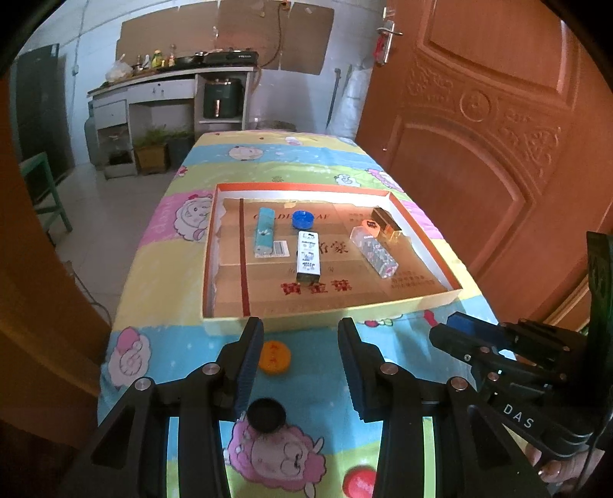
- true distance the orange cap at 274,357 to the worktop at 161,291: 14.2 cm
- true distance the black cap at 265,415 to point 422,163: 72.6 cm
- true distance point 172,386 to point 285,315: 12.8 cm
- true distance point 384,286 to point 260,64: 191.6 cm
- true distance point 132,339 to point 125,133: 177.2 cm
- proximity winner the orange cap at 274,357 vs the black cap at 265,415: The black cap
